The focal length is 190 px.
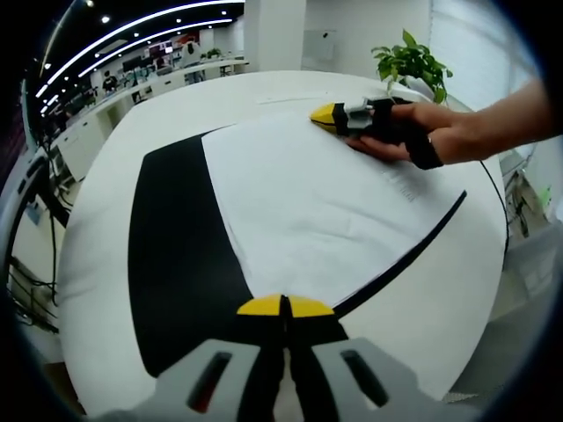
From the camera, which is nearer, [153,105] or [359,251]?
[359,251]

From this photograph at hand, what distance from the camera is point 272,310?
90mm

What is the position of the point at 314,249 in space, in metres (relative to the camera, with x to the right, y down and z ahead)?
(0.025, 0.031, 0.145)

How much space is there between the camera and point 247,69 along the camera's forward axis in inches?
91.58

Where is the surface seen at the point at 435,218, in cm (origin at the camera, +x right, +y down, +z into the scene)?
(17.6, 0.9, 16.2)

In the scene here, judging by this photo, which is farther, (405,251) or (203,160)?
(203,160)

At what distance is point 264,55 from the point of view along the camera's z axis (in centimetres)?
194.8

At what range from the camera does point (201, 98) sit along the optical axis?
46.0 centimetres

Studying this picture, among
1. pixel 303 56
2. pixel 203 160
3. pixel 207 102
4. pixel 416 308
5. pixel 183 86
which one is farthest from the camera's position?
pixel 303 56

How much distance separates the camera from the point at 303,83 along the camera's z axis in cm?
58.7

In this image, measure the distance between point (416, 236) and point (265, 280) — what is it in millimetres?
147

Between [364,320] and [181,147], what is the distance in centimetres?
32.4

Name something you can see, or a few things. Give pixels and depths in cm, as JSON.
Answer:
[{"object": "folder", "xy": [177, 255], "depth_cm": 14.0}, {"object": "turned page", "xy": [309, 192], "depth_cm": 18.5}]

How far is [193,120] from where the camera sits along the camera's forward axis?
1.086 ft

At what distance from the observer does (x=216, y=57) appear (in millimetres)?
3403

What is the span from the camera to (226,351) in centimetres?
5.5

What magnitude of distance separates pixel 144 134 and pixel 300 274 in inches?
17.01

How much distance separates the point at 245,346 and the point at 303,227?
11.2cm
